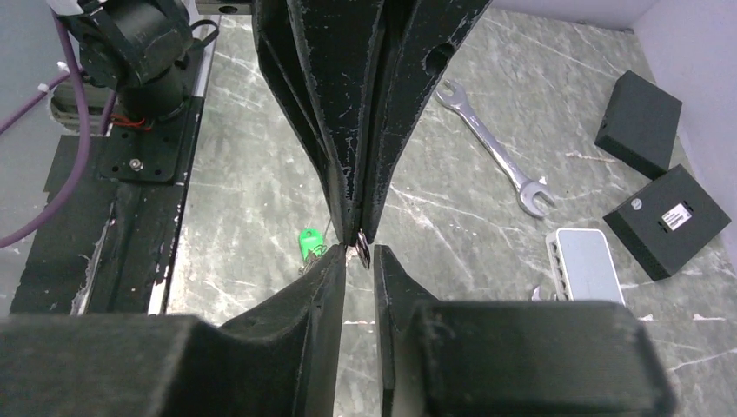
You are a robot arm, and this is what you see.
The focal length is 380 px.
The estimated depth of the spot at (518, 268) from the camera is 441 millimeters.
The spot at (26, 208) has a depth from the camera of 352 millimeters.
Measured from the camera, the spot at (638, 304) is 455 millimeters away.
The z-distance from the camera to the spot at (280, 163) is 430 millimeters.
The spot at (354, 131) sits 107 millimeters from the camera.
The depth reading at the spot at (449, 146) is 490 millimeters.
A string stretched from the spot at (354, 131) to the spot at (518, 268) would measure 388 millimeters.
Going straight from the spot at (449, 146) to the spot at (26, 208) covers 455 millimeters.
